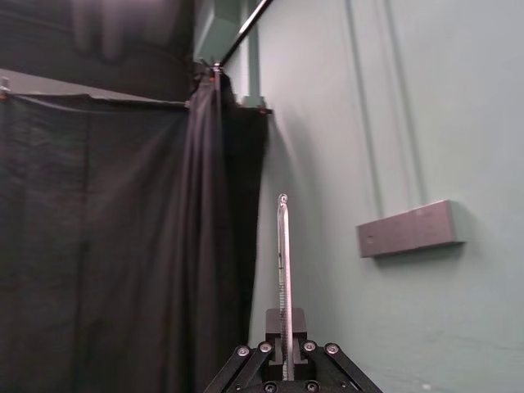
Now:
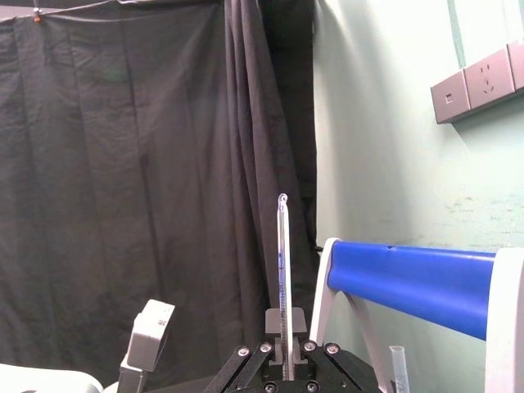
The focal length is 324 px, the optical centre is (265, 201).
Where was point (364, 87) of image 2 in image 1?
[304, 207]
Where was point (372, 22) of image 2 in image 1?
[313, 157]
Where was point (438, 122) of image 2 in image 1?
[361, 256]
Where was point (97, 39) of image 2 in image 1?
[60, 125]
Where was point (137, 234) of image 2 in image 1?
[58, 327]
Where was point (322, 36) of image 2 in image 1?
[272, 154]
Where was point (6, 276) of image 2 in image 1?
out of view
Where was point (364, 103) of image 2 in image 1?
[303, 221]
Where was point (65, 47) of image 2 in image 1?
[25, 126]
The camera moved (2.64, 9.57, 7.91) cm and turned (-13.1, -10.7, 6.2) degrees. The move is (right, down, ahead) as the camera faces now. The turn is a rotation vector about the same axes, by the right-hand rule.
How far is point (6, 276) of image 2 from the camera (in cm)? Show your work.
Match in image 1: out of view, so can't triangulate
Depth ≈ 111.6 cm
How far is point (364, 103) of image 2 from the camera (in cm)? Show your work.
Match in image 1: (303, 221)
Lens distortion: small
Without the rotation = (303, 221) rotated by (13.1, 10.7, -6.2) degrees = (366, 138)
Disparity in y = 138 - 103 = 35 px
Pixels from centre = 138 - 201 = -63 px
Depth = (focal length × move down - pixels from centre × move ahead) / disparity = (324 × 9.57 - (-63) × 7.91) / 35 = (3100.68 - (-498.33)) / 35 = 3599.01 / 35 = 102.8 cm
